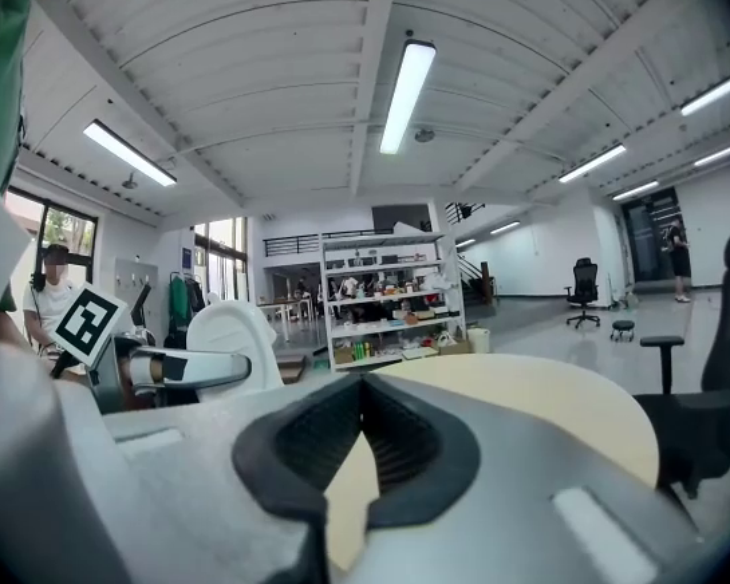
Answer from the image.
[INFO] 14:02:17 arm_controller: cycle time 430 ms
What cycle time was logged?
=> The logged cycle time was 430 ms.
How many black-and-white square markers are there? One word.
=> One
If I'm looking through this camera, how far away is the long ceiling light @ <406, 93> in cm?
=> 105
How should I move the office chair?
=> Push it gently by its backrest so it rolls on its casters.
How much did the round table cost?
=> I can't tell its price from a photo.
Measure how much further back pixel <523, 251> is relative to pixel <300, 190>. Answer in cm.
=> 165
